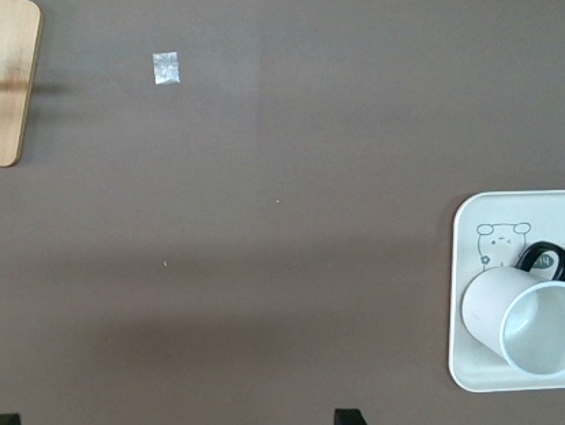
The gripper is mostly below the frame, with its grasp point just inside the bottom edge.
**sideways move needed to align with the small white scrap at 165,63?**
Maybe 3.8 centimetres to the left.

**How far is the small white scrap at 165,63 beyond where the jaws currently end, along the gripper axis?**
Something like 36.9 centimetres.

